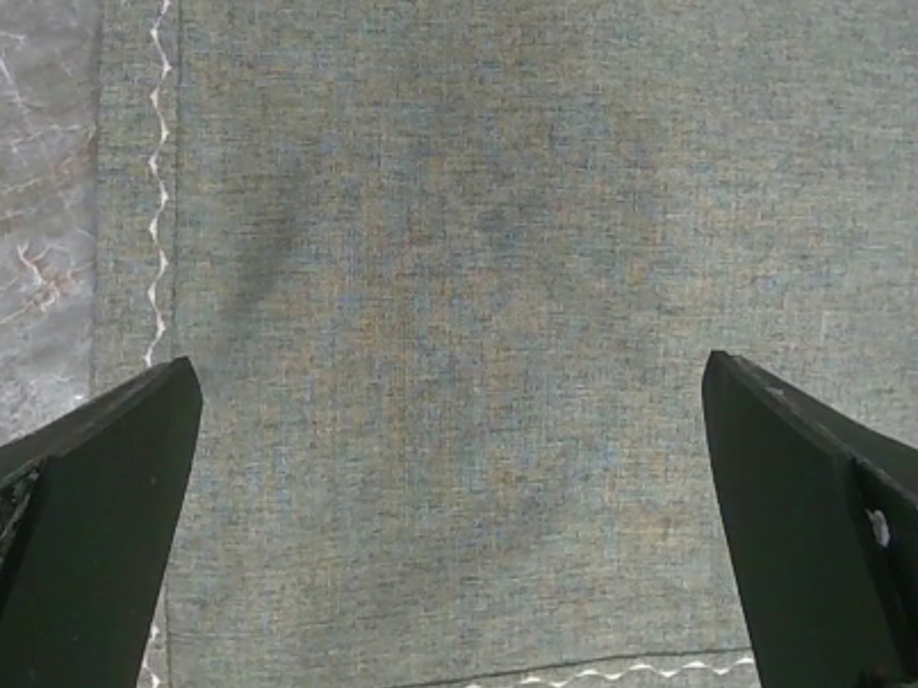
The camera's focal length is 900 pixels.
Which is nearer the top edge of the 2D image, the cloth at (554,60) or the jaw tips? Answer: The cloth at (554,60)
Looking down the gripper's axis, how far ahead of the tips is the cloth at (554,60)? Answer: 200mm
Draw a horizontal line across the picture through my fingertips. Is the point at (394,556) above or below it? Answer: Below
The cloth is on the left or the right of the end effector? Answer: Right
